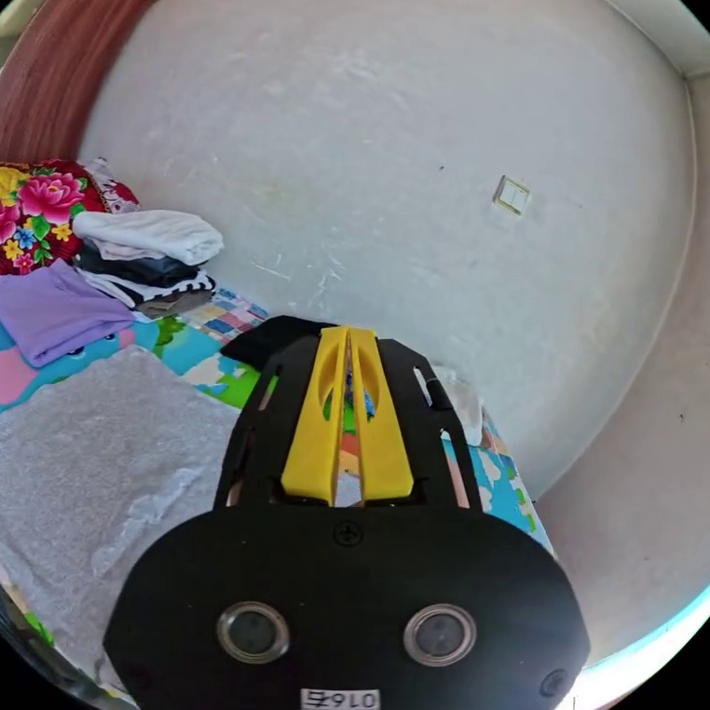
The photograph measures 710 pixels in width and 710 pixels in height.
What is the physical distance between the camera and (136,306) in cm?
59.2

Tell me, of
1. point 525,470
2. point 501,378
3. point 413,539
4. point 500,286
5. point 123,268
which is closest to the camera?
point 413,539

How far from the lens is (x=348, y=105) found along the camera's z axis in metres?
0.69

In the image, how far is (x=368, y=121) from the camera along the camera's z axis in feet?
2.35

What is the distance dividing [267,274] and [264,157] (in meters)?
0.49

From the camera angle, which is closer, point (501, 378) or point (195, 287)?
point (195, 287)

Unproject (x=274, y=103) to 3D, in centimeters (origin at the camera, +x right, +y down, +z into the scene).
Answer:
(-31.4, -97.6, 69.6)

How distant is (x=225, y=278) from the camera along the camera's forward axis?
3.423 feet

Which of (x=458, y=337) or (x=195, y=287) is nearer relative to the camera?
(x=195, y=287)

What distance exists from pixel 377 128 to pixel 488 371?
1.11 m

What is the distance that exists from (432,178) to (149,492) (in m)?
1.16

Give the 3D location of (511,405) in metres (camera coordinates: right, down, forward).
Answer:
(0.792, 0.270, 1.190)

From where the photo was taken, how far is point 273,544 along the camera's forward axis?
0.04 meters

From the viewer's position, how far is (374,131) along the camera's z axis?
2.407 ft

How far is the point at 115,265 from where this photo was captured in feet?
1.84

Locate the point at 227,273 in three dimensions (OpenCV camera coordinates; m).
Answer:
(-0.563, -0.352, 1.034)

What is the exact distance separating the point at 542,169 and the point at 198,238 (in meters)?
1.29

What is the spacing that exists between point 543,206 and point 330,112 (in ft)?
3.00

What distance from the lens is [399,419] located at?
78 mm

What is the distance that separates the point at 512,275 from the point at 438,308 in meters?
0.34

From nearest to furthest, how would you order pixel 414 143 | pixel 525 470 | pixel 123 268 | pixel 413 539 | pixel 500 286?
pixel 413 539
pixel 123 268
pixel 414 143
pixel 500 286
pixel 525 470

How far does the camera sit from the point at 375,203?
2.820 ft

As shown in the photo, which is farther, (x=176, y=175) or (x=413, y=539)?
(x=176, y=175)
